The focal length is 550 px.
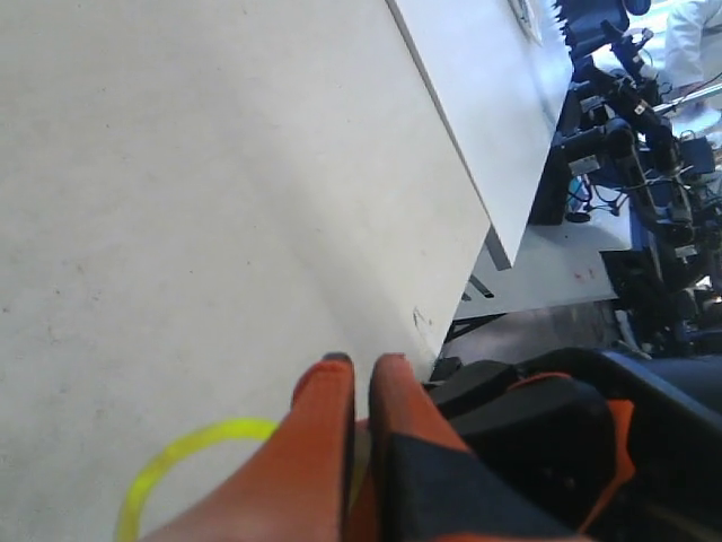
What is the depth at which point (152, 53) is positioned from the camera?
0.356 m

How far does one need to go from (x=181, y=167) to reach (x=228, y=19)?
14.8 centimetres

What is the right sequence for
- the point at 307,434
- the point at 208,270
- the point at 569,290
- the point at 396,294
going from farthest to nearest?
1. the point at 569,290
2. the point at 396,294
3. the point at 208,270
4. the point at 307,434

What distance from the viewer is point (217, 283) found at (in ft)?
1.134

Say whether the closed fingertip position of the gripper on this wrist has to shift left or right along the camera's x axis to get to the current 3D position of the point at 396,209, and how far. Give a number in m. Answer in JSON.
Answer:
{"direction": "right", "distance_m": 0.037}

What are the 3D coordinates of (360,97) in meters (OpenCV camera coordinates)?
(0.001, -0.151, 0.569)

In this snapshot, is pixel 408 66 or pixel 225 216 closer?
pixel 225 216

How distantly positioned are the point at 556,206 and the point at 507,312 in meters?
0.330

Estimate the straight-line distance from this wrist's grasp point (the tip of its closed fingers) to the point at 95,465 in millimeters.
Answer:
197

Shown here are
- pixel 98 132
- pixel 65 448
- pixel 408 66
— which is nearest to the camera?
pixel 65 448

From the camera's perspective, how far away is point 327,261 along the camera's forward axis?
1.462 feet

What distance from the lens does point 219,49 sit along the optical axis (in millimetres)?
410

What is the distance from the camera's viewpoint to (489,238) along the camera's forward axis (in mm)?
797

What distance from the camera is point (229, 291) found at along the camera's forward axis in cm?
35.3

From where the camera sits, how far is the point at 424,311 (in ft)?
1.824

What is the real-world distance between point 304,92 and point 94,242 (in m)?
0.255

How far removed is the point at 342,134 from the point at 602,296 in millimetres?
1129

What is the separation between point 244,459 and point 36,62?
0.244 metres

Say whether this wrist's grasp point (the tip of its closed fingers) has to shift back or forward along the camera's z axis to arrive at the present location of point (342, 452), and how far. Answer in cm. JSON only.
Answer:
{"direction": "back", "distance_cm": 4.0}

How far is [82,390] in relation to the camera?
10.31 inches

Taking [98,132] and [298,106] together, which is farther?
[298,106]

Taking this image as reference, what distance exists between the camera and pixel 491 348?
1.879 m

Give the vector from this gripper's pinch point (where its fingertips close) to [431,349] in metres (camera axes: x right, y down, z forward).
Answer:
(0.069, 0.070, 0.426)

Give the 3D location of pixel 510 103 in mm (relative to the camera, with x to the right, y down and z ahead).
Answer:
(276, -260, 1019)

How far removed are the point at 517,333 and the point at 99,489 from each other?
2022 mm

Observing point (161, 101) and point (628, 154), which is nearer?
point (161, 101)

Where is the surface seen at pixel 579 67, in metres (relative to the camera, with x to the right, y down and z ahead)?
(0.634, -0.514, 1.614)
